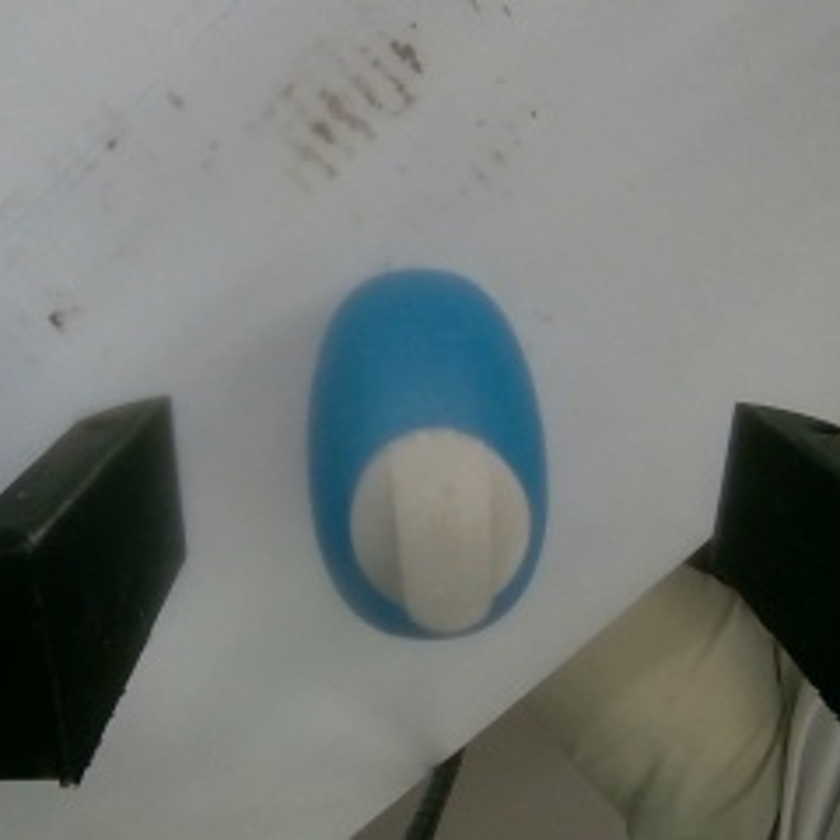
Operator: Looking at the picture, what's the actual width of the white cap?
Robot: 3.3 centimeters
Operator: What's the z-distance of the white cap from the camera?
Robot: 13.0 centimeters
